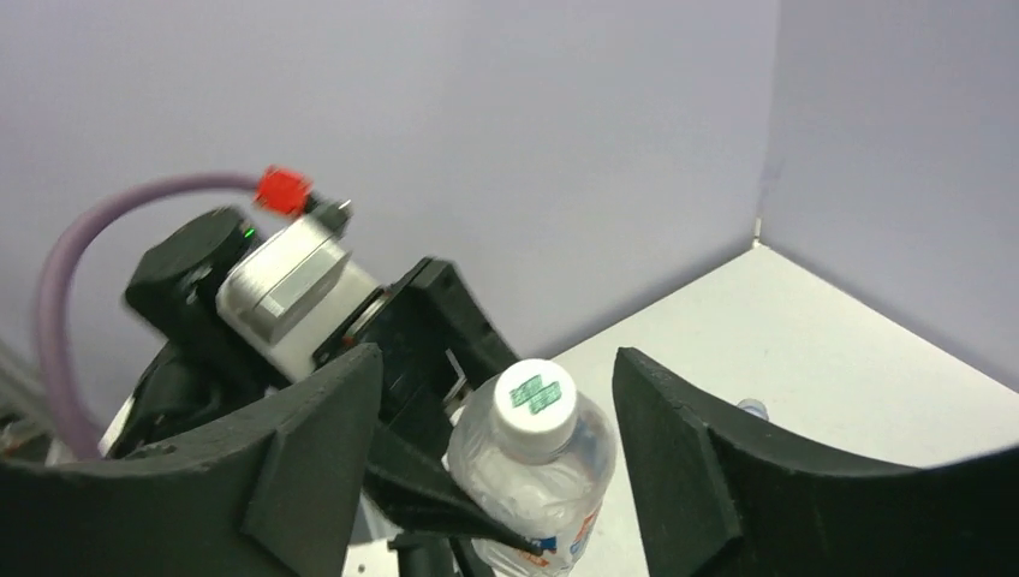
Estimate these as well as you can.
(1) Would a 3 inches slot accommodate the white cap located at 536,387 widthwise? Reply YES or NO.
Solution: YES
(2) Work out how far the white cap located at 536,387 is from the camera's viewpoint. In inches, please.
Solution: 7.3
